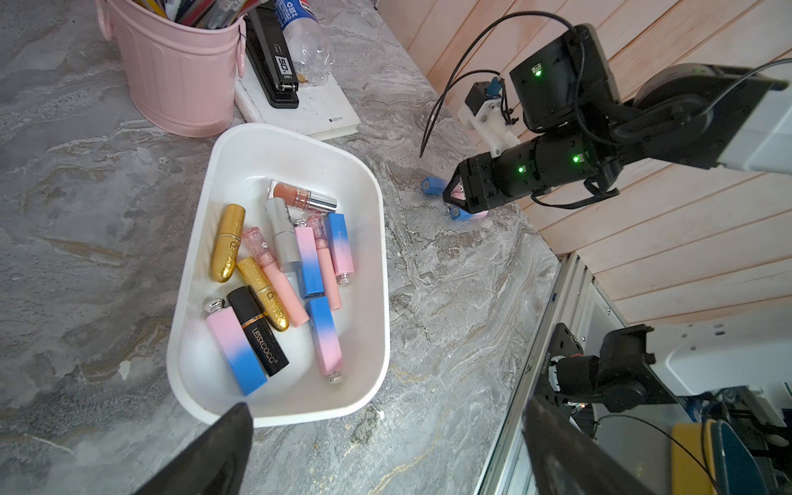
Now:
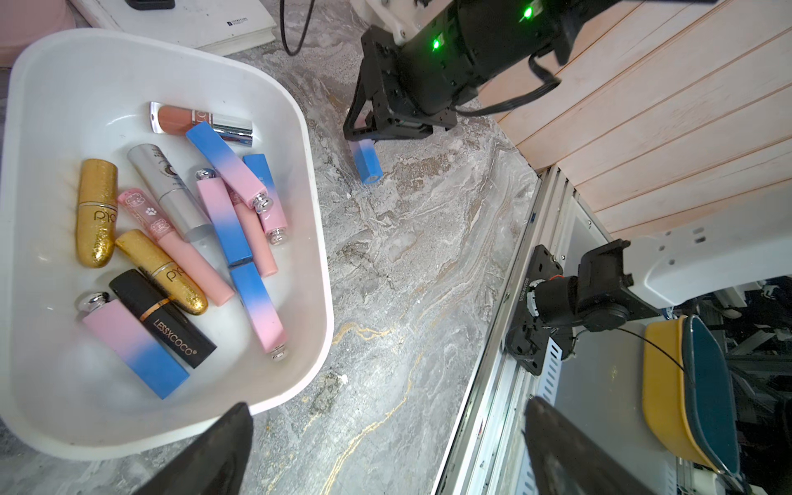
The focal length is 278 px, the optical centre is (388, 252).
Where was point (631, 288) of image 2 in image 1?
[652, 367]
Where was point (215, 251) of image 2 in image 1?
[296, 283]
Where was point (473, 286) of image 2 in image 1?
[498, 351]
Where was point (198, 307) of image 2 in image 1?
[283, 325]
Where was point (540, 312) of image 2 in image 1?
[561, 387]
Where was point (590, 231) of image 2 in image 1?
[609, 317]
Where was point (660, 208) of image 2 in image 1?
[678, 305]
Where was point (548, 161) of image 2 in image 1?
[568, 248]
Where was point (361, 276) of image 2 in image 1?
[403, 324]
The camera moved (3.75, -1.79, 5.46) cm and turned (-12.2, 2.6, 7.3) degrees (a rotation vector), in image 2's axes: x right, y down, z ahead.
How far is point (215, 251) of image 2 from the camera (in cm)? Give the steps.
Match in image 1: (296, 283)
Lens distortion: small
With the camera's turn undone = (296, 283) rotated by (12.2, -2.6, -7.3) degrees = (283, 236)
Shift in x = 283 - 215 = 68 px
Pixels from centre = 283 - 388 = -105 px
Depth = (focal length * move right - pixels from centre * move ahead) / shift = (278 * 3.75 - (-105) * 5.46) / 68 = (1042.5 - (-573.3)) / 68 = 1615.8 / 68 = 23.8 cm
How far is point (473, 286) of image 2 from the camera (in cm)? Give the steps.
Match in image 1: (498, 351)
Lens distortion: small
With the camera's turn undone = (498, 351) rotated by (12.2, -2.6, -7.3) degrees = (486, 274)
Shift in x = 486 - 473 = 13 px
Pixels from centre = 486 - 388 = 98 px
Depth = (focal length * move right - pixels from centre * move ahead) / shift = (278 * 3.75 - 98 * 5.46) / 13 = (1042.5 - 535.08) / 13 = 507.42 / 13 = 39.0 cm
